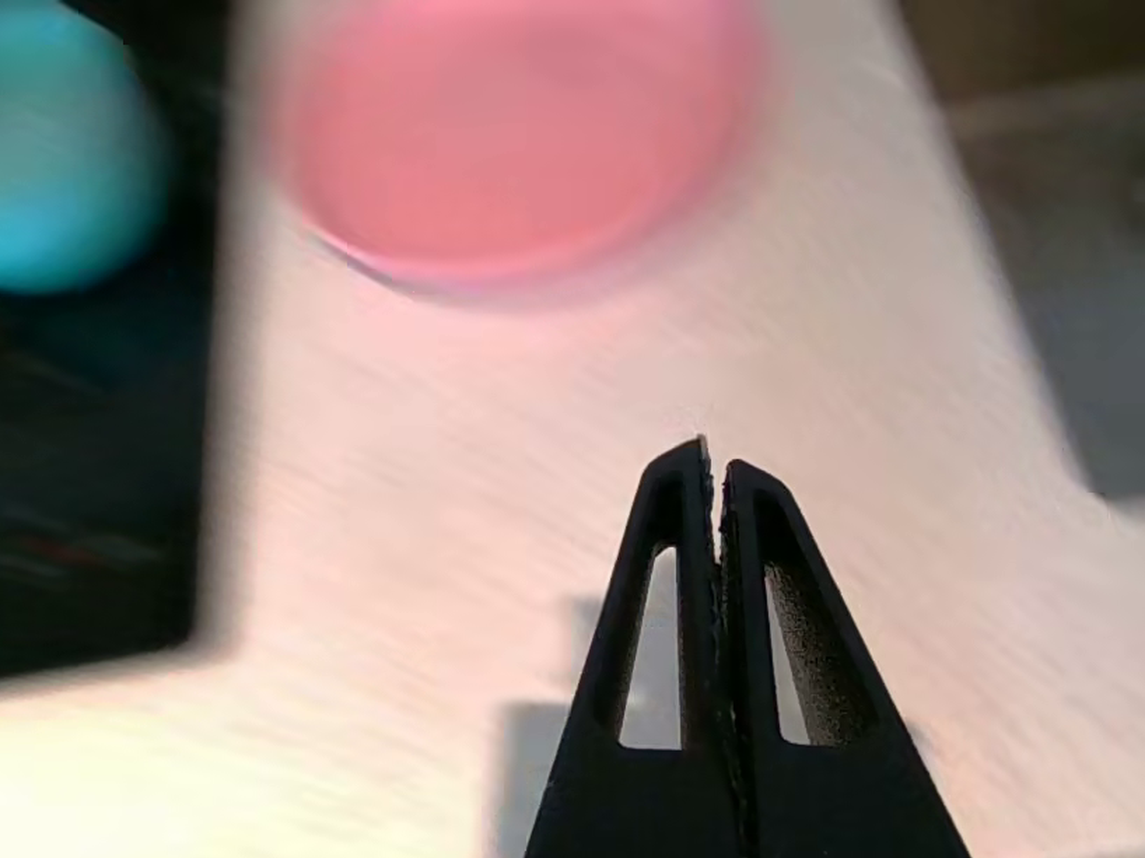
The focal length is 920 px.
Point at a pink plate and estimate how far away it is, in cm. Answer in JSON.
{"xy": [513, 128], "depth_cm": 39.3}
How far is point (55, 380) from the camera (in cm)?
35.3
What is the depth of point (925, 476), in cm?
30.1
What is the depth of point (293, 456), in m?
0.33
